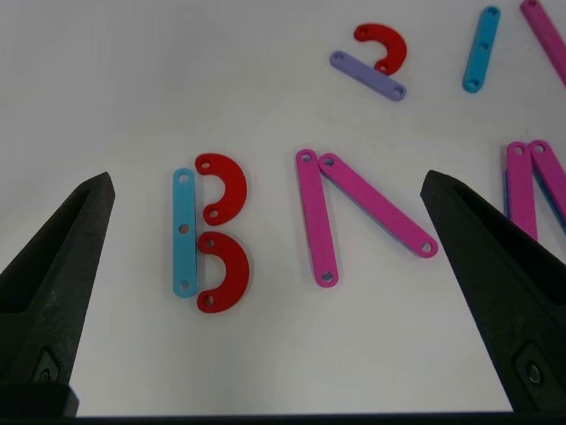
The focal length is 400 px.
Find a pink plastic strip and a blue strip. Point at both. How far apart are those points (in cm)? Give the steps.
Pink plastic strip: pixel (338, 171), depth ≈ 37.2 cm
Blue strip: pixel (185, 244), depth ≈ 35.2 cm
Offset across the image ≈ 15.5 cm
Depth offset = 37.2 − 35.2 = 2.0 cm
Straight-line distance = √(offset across the image² + depth offset²) = √(15.5² + 2.0²) = 15.6 cm
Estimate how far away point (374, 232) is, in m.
0.360
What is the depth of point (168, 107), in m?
0.419
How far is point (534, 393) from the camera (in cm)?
7.7
